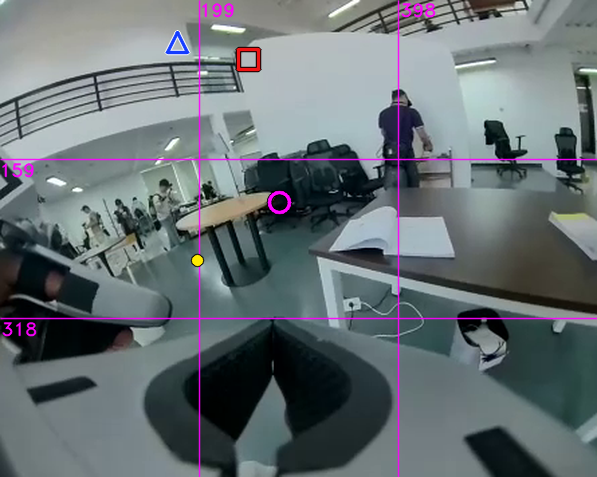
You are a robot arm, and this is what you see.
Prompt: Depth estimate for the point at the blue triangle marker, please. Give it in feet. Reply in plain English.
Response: I'd estimate 9.1 ft.

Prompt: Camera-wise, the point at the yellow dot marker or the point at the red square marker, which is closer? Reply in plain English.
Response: The point at the yellow dot marker, by the look of it.

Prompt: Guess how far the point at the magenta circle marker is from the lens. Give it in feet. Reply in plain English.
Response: That's 9.9 ft.

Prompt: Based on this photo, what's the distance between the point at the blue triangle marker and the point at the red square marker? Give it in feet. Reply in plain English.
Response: That's roughly 5.5 ft.

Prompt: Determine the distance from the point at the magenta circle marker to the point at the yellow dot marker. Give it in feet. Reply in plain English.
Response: 5.0 ft

